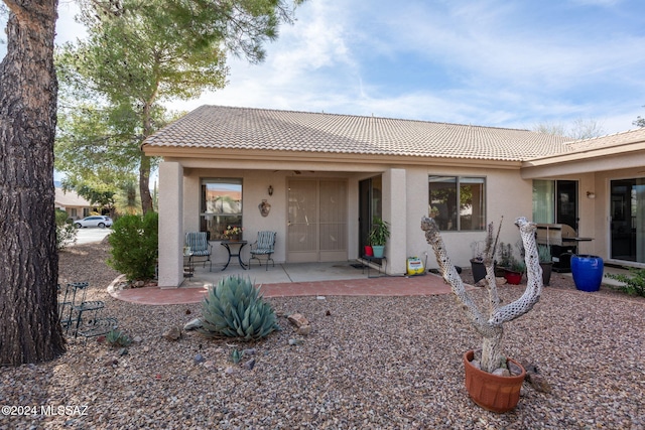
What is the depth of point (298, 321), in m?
4.479
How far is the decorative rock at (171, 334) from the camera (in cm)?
404.3
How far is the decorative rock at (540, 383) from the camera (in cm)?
296.1
